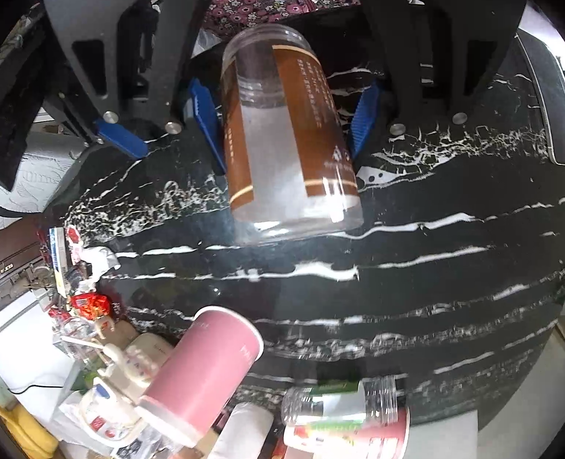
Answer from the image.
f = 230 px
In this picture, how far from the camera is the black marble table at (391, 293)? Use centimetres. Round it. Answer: 17
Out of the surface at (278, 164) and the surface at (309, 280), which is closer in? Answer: surface at (278, 164)
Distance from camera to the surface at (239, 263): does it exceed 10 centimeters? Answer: Yes.
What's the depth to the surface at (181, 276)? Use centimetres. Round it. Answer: 23
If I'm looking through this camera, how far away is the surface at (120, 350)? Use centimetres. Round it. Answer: 21
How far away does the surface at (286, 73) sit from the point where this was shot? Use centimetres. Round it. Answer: 8
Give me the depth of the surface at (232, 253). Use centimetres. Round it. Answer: 20
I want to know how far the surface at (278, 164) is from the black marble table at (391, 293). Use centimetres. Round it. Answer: 15
